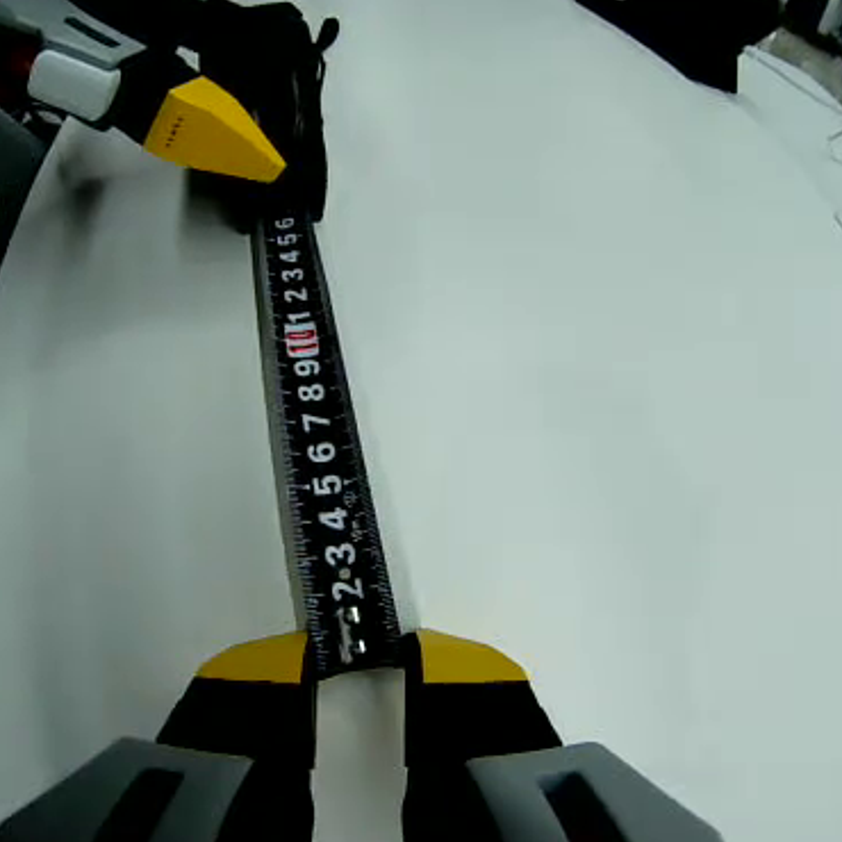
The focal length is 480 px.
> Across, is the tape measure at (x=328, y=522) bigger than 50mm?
no
